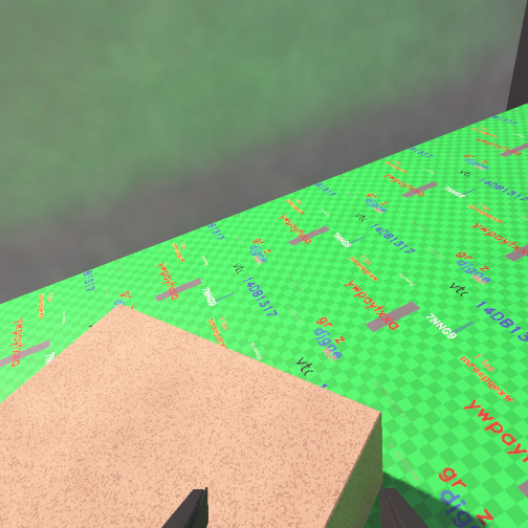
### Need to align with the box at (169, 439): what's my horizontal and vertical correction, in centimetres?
left 6.7 cm / up 0.1 cm

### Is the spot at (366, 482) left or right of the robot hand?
right

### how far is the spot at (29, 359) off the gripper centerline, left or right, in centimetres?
left 26.8 cm

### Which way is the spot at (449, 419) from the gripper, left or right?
right

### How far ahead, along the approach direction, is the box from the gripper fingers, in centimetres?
5.7 cm

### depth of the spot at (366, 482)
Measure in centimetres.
21.8 cm

